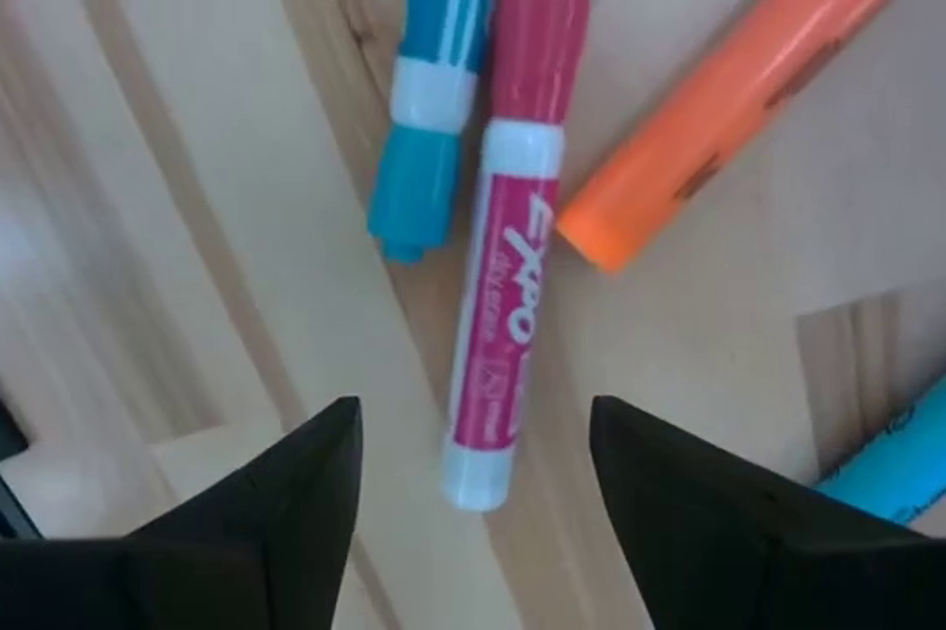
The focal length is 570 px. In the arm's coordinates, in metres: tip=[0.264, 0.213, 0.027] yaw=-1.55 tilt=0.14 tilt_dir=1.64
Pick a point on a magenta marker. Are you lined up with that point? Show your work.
Magenta marker: at (508, 300)
Spot straight below the gripper: (481, 371)
Error right in the image ≈ 0.004 m
Error up in the image ≈ 0.016 m
Image right, in the arm's axes = (cos(yaw), sin(yaw)) = (cos(-1.55), sin(-1.55)) = (0.021, -1.000)
Image up, in the arm's axes = (-sin(yaw), cos(yaw)) = (1.000, 0.021)
Move = error right × image right + error up × image up = 0.004 × (0.021, -1.000) + 0.016 × (1.000, 0.021) = (0.016, -0.004) m
New position = tip + move = (0.264, 0.213) + (0.016, -0.004) = (0.280, 0.209) m
Distance to move = √(0.016² + (-0.004)²) = 0.016 m
Lined up (within 0.02 m)? 0.016 < 0.02, so yes
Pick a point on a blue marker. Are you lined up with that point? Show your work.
Blue marker: at (430, 105)
Spot straight below the gripper: (481, 371)
Error right in the image ≈ -0.013 m
Error up in the image ≈ 0.055 m
Image right, in the arm's axes = (cos(yaw), sin(yaw)) = (cos(-1.55), sin(-1.55)) = (0.021, -1.000)
Image up, in the arm's axes = (-sin(yaw), cos(yaw)) = (1.000, 0.021)
Move = error right × image right + error up × image up = -0.013 × (0.021, -1.000) + 0.055 × (1.000, 0.021) = (0.055, 0.014) m
New position = tip + move = (0.264, 0.213) + (0.055, 0.014) = (0.319, 0.227) m
Distance to move = √(0.055² + 0.014²) = 0.057 m
Lined up (within 0.02 m)? 0.057 ≥ 0.02, so no
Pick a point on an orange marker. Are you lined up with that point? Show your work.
Orange marker: at (701, 130)
Spot straight below the gripper: (481, 371)
Error right in the image ≈ 0.039 m
Error up in the image ≈ 0.051 m
Image right, in the arm's axes = (cos(yaw), sin(yaw)) = (cos(-1.55), sin(-1.55)) = (0.021, -1.000)
Image up, in the arm's axes = (-sin(yaw), cos(yaw)) = (1.000, 0.021)
Move = error right × image right + error up × image up = 0.039 × (0.021, -1.000) + 0.051 × (1.000, 0.021) = (0.052, -0.038) m
New position = tip + move = (0.264, 0.213) + (0.052, -0.038) = (0.316, 0.175) m
Distance to move = √(0.052² + (-0.038)²) = 0.064 m
Lined up (within 0.02 m)? 0.064 ≥ 0.02, so no
